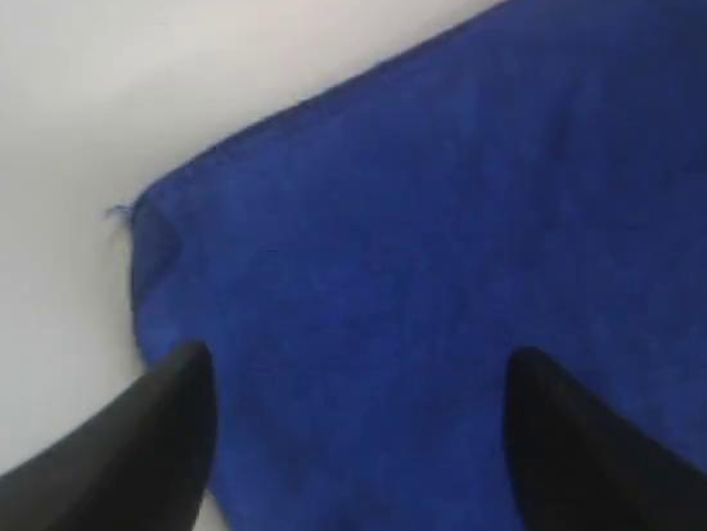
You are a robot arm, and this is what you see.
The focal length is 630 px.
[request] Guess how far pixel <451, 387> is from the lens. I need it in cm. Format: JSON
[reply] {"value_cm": 23.4}
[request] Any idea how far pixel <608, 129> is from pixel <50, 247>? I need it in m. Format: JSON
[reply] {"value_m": 0.216}
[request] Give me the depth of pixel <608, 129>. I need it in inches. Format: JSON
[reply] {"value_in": 9.1}
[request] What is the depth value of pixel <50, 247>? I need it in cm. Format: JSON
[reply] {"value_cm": 24.9}
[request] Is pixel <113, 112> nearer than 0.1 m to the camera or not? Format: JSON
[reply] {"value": false}
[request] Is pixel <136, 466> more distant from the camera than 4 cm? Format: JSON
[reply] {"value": true}
